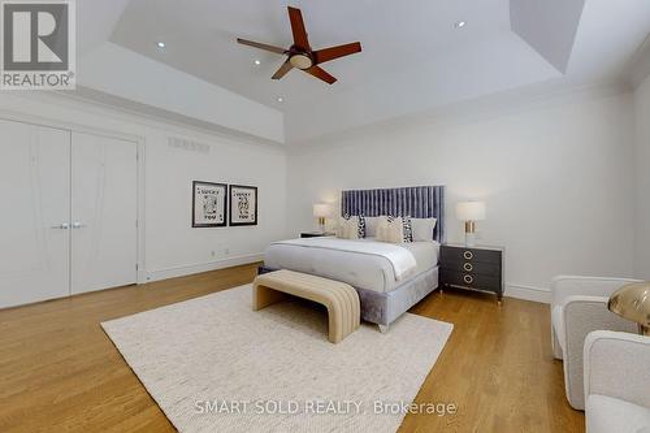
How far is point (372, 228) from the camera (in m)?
4.594
